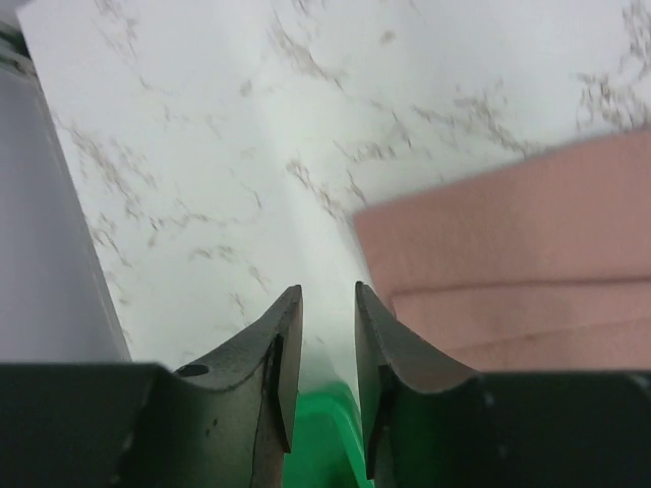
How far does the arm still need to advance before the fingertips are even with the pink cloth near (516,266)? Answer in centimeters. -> roughly 7.7 cm
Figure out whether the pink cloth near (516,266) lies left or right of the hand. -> right
